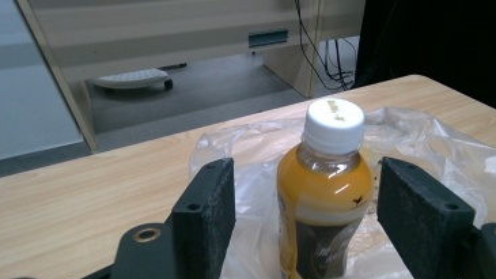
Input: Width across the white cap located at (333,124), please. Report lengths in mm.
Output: 29 millimeters
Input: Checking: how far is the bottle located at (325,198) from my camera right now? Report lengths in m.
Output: 0.155 meters
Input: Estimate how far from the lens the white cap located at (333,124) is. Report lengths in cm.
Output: 14.1 centimeters
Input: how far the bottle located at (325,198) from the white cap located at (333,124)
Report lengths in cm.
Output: 3.9 centimeters
